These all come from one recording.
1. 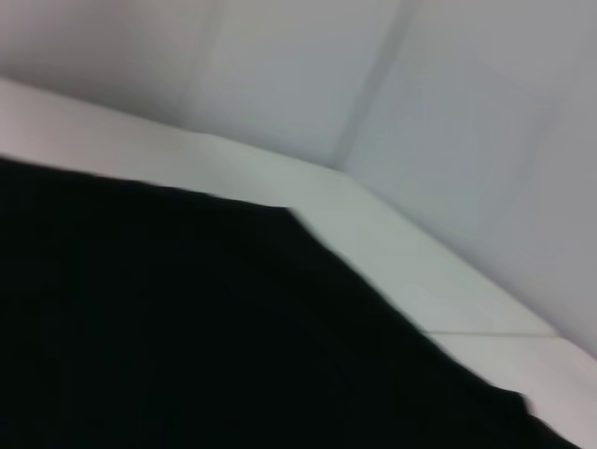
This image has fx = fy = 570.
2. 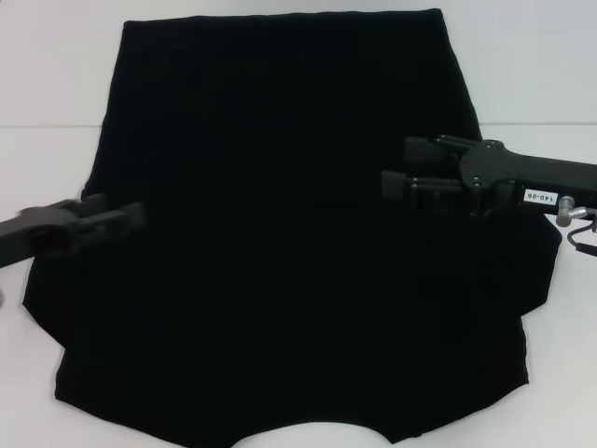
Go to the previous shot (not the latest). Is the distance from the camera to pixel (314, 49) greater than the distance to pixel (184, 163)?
yes
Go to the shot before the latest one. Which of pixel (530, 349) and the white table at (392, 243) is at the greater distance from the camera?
white table at (392, 243)
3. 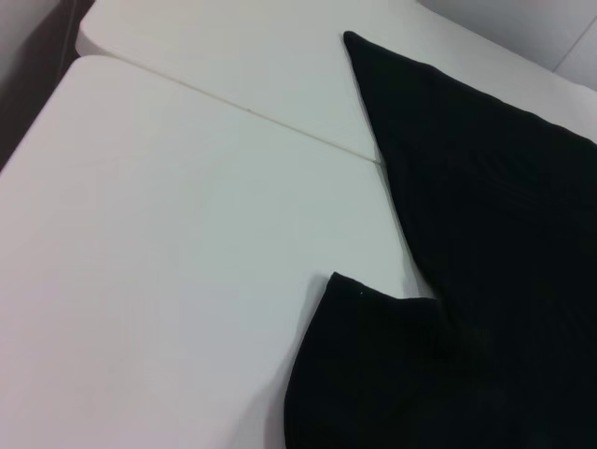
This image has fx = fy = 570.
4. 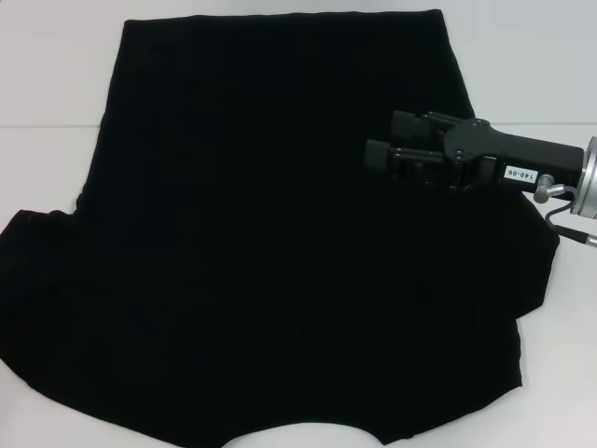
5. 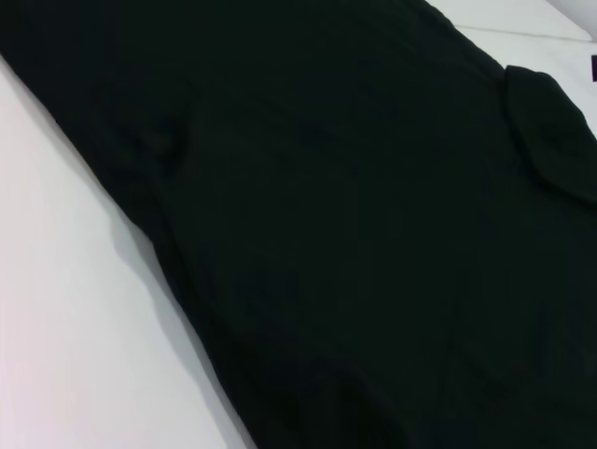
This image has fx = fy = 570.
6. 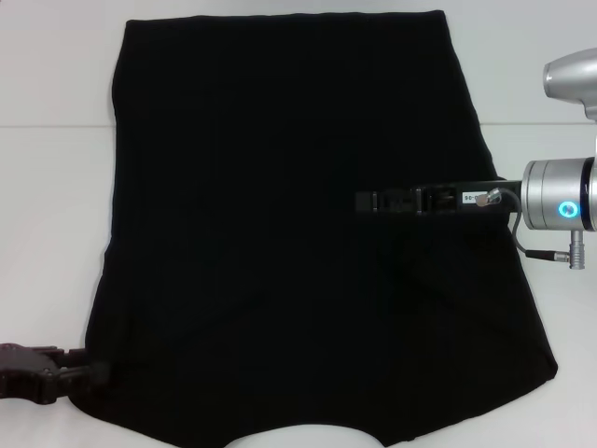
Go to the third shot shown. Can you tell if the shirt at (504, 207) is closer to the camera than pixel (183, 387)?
no
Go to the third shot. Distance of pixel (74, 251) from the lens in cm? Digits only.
27.8
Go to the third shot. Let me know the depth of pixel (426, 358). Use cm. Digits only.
32.4
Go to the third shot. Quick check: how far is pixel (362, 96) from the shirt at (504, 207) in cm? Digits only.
16.8
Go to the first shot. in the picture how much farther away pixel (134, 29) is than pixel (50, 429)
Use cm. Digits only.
57.6
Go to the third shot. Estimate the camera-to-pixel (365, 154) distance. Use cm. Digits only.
46.9
